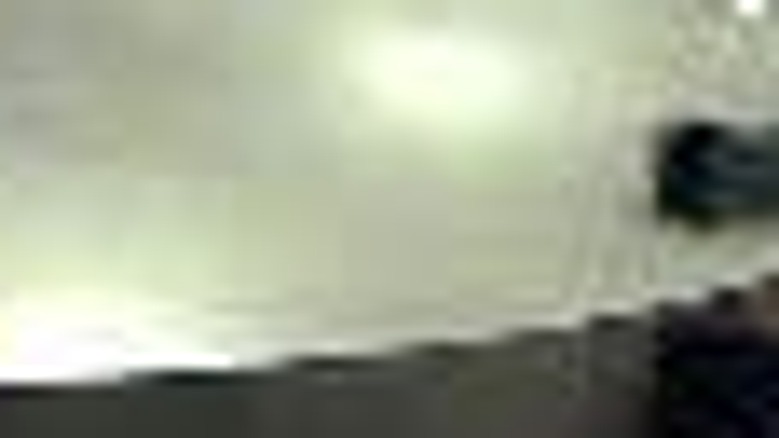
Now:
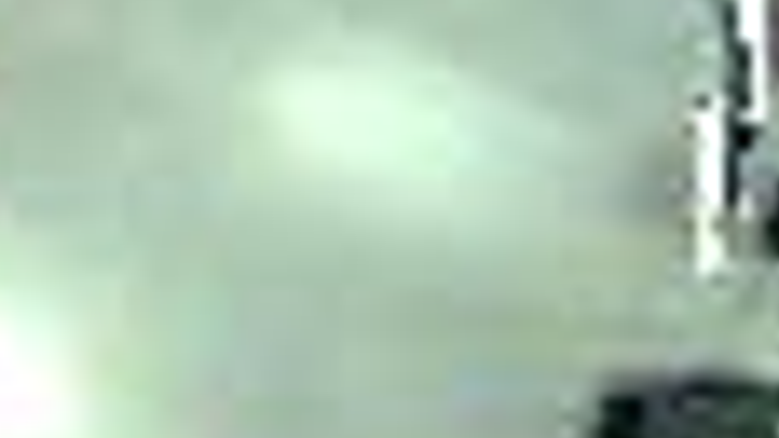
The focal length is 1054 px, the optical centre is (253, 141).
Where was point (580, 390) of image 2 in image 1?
[629, 118]
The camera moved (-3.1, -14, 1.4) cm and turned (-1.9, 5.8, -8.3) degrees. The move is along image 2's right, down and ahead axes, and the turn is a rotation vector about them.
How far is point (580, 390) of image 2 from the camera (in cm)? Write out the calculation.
Same point in image 1: (629, 118)
Lens distortion: too large to triangulate
Depth by eye ≈ 54.7 cm
